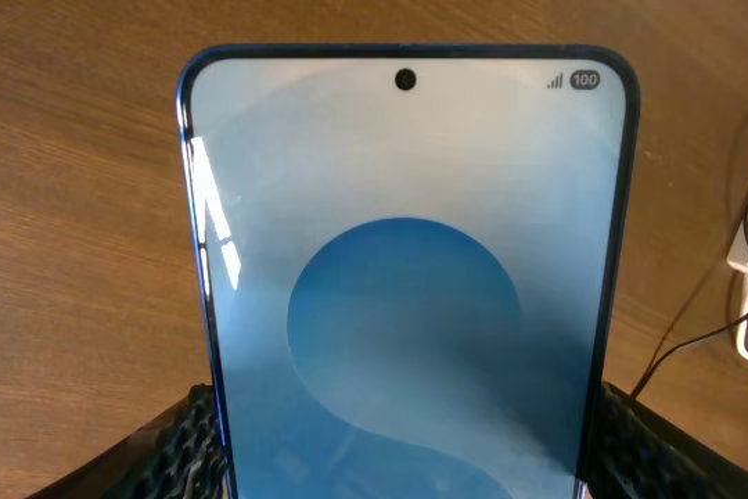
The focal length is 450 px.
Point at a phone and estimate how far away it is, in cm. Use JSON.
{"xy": [406, 172], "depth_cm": 7.4}
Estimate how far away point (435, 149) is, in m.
0.07
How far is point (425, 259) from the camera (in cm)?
7.9
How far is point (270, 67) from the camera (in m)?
0.07
